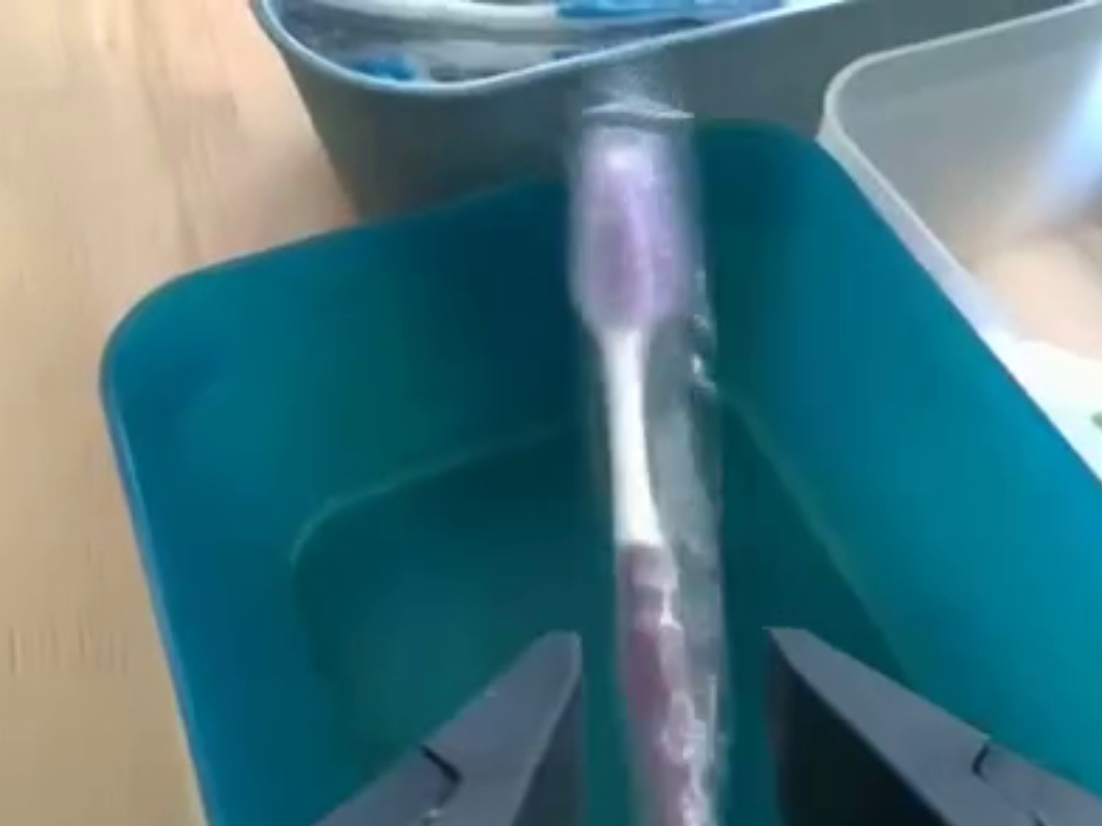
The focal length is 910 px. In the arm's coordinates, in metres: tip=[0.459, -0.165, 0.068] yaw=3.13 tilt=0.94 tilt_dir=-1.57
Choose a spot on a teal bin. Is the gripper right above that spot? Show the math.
Teal bin: at (347, 383)
Spot straight below the gripper: (661, 814)
Offset right in the picture: about -0.060 m
Offset up in the picture: about 0.070 m
Picture right, in the arm's axes = (cos(yaw), sin(yaw)) = (cos(3.13), sin(3.13)) = (-1.000, 0.012)
Picture up, in the arm's axes = (-sin(yaw), cos(yaw)) = (-0.012, -1.000)
Move = offset right * picture right + offset up * picture up = -0.060 * (-1.000, 0.012) + 0.070 * (-0.012, -1.000) = (0.059, -0.071) m
Target = tip + move = (0.459, -0.165) + (0.059, -0.071) = (0.518, -0.236) m
Distance to move = sqrt(0.059^2 + (-0.071)^2) = 0.092 m
Lined up (within 0.02 m)? 0.092 >= 0.02, so no
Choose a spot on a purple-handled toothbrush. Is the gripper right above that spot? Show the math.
Purple-handled toothbrush: at (633, 262)
Spot straight below the gripper: (661, 814)
Offset right in the picture: about -0.006 m
Offset up in the picture: about 0.071 m
Picture right, in the arm's axes = (cos(yaw), sin(yaw)) = (cos(3.13), sin(3.13)) = (-1.000, 0.012)
Picture up, in the arm's axes = (-sin(yaw), cos(yaw)) = (-0.012, -1.000)
Move = offset right * picture right + offset up * picture up = -0.006 * (-1.000, 0.012) + 0.071 * (-0.012, -1.000) = (0.005, -0.071) m
Target = tip + move = (0.459, -0.165) + (0.005, -0.071) = (0.464, -0.236) m
Distance to move = sqrt(0.005^2 + (-0.071)^2) = 0.071 m
Lined up (within 0.02 m)? 0.071 >= 0.02, so no
